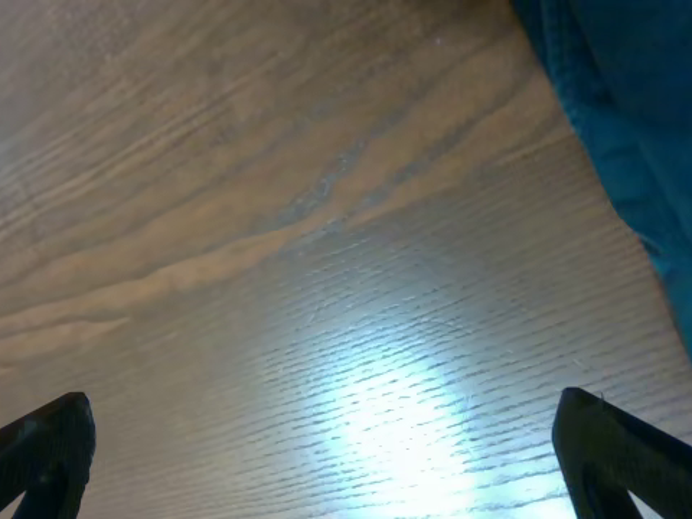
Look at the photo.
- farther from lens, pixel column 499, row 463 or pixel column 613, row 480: pixel column 499, row 463
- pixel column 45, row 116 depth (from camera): 25.1 cm
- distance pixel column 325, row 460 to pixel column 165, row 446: 10.2 cm
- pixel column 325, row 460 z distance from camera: 26.0 cm
